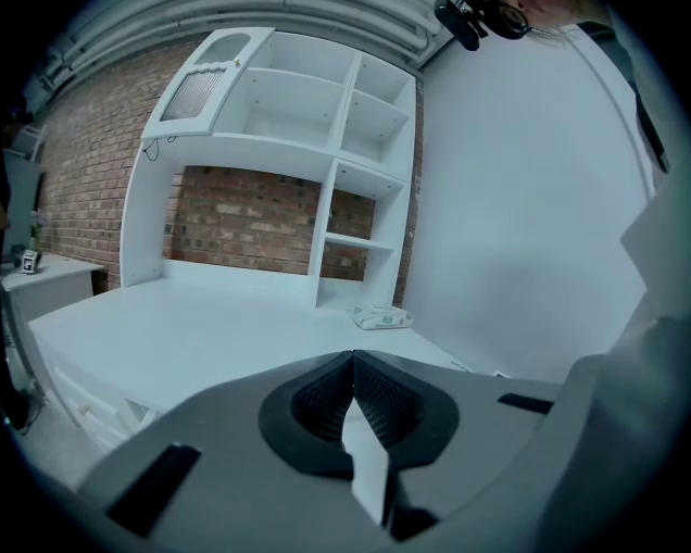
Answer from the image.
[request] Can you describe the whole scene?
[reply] A white desk with a tall hutch of mostly empty shelves stands in front of a brick wall, beside a plain pale wall. One cabinet door at the top of the hutch hangs open, and a soft white packet lies on the desktop. Pipes run along the ceiling, and dark gripper fingers fill the lower part of the view.
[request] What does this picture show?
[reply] It shows a wrist or hand-held gripper camera's view of a white desk with a shelf unit on top, set against a brick wall.
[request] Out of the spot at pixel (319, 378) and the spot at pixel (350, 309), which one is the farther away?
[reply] The spot at pixel (350, 309) is farther.
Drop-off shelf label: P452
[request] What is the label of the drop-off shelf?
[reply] The drop-off shelf's label is P452.
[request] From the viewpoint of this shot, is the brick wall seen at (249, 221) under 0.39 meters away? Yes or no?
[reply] no
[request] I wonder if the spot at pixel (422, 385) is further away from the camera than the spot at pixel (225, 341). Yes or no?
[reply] no
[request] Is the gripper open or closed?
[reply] It looks closed.
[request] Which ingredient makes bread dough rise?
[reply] Yeast.
